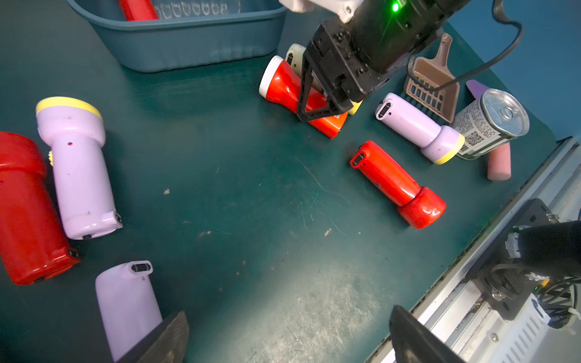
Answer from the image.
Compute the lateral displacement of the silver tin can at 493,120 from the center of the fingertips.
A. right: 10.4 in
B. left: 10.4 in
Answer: A
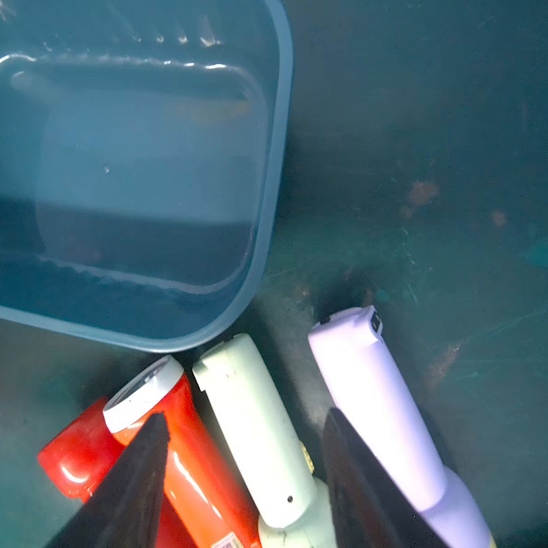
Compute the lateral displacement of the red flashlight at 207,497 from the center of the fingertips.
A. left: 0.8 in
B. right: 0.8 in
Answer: A
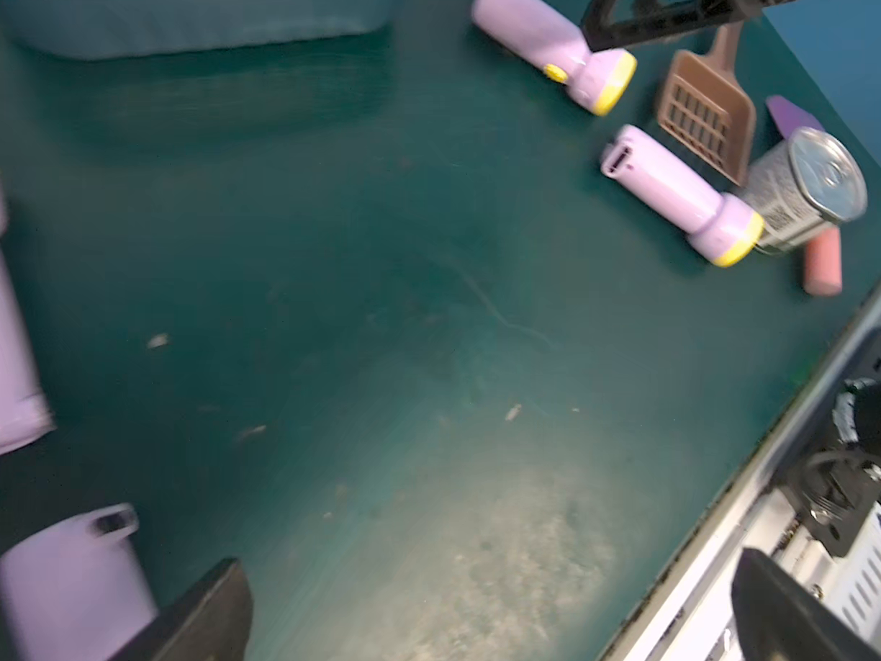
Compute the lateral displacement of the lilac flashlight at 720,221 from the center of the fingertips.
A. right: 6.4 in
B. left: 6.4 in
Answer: A
